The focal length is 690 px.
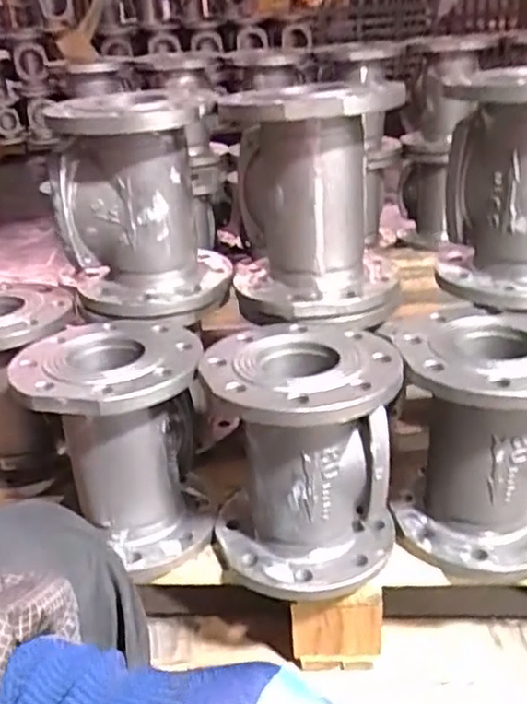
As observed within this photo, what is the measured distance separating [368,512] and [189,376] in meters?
0.24

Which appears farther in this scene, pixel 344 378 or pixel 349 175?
pixel 349 175

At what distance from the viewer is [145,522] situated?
2.414 ft

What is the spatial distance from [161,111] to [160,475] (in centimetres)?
37.7

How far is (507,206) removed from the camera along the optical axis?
2.433ft

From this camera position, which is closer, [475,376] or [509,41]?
[475,376]

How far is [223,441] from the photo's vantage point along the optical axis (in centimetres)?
94.5

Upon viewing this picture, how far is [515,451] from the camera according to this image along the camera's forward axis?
2.226 feet

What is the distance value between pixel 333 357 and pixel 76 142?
36.2cm

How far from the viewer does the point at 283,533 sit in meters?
0.70

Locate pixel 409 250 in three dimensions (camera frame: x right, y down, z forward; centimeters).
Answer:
(34.7, -24.1, 167.7)

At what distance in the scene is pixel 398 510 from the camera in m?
0.77

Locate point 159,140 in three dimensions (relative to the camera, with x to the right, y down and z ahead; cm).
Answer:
(-10.9, -22.1, 73.7)

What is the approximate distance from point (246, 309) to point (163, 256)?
0.12m

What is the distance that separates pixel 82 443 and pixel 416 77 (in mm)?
1158

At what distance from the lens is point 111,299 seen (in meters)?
0.82

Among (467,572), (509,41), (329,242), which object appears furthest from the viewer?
(509,41)

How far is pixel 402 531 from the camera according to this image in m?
0.75

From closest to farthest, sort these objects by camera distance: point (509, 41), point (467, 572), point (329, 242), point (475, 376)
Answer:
point (475, 376), point (467, 572), point (329, 242), point (509, 41)

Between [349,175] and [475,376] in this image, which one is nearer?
[475,376]

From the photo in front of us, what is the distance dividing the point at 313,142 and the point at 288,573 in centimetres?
44.0

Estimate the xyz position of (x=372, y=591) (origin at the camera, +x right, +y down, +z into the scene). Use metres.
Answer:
(0.115, 0.251, 0.715)

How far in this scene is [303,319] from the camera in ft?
2.51
